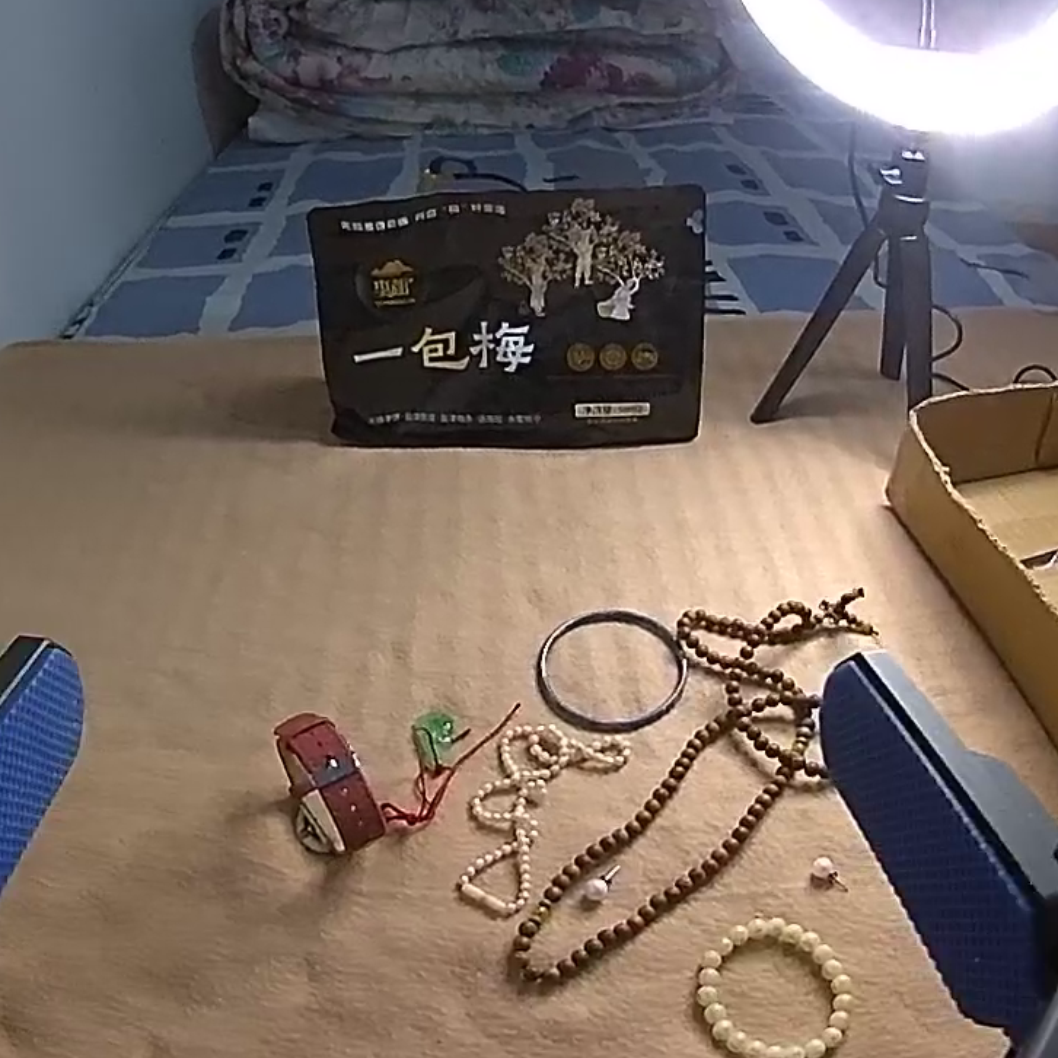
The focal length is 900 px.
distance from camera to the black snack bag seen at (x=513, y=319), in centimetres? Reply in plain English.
The black snack bag seen at (x=513, y=319) appears at a camera distance of 54.7 cm.
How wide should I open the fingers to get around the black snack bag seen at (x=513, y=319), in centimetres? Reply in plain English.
To fit around the black snack bag seen at (x=513, y=319), the fingers should spread 15.9 cm.
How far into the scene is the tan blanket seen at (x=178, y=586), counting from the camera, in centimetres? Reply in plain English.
Measured from the camera, the tan blanket seen at (x=178, y=586) is 46.5 cm away.
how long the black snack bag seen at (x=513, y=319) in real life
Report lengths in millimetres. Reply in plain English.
Judging from the image, the black snack bag seen at (x=513, y=319) is about 235 mm long.
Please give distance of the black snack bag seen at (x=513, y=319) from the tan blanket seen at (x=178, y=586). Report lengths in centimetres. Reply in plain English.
distance from the black snack bag seen at (x=513, y=319) to the tan blanket seen at (x=178, y=586) is roughly 25.2 cm
